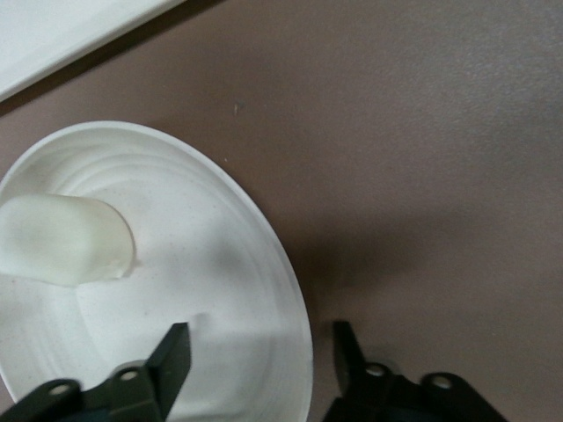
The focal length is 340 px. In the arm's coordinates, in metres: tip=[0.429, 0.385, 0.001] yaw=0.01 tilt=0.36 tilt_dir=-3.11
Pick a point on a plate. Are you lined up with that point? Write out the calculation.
Plate: pixel (212, 267)
Spot straight below the gripper: (261, 336)
Error right in the image ≈ -0.025 m
Error up in the image ≈ 0.031 m
Image right, in the arm's axes = (cos(yaw), sin(yaw)) = (cos(0.01), sin(0.01)) = (1.000, 0.010)
Image up, in the arm's axes = (-sin(yaw), cos(yaw)) = (-0.010, 1.000)
Move = error right · image right + error up · image up = -0.025 · (1.000, 0.010) + 0.031 · (-0.010, 1.000) = (-0.025, 0.031) m
Target = tip + move = (0.429, 0.385) + (-0.025, 0.031) = (0.404, 0.416) m
Distance to move = √((-0.025)² + 0.031²) = 0.040 m
Lined up (within 0.02 m)? 0.040 ≥ 0.02, so no
